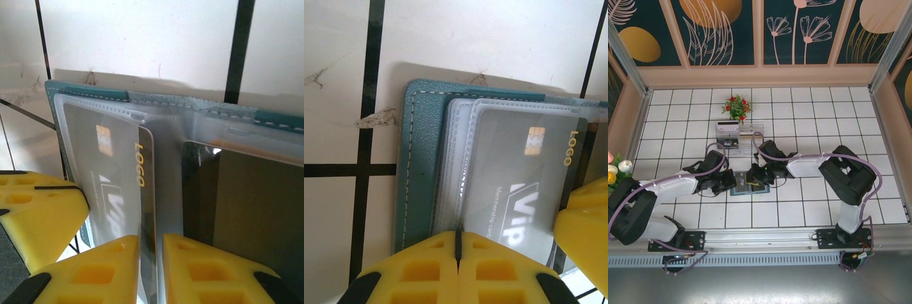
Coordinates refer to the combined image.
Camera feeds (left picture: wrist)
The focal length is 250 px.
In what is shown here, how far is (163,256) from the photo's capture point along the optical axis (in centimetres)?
8.9

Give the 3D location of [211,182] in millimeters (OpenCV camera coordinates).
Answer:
(16, 9, 69)

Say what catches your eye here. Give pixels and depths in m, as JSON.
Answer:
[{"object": "dark tan card", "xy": [278, 215], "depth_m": 0.060}]

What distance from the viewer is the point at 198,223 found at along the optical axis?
0.255ft

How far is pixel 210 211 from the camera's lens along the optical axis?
73mm

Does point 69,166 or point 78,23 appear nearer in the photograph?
point 78,23

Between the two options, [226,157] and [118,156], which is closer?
[226,157]

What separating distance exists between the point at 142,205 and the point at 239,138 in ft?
0.14

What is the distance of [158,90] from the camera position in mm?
82

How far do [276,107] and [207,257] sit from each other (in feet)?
0.14

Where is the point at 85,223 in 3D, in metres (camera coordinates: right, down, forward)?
(-0.038, 0.041, 0.142)

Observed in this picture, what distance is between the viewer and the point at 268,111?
0.197 feet

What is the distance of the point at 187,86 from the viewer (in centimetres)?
7.4

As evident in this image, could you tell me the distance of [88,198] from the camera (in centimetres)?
12.7

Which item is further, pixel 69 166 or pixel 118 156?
pixel 69 166

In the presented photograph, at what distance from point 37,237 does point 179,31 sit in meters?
0.10

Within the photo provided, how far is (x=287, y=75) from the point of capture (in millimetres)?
56

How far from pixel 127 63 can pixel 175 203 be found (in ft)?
0.17
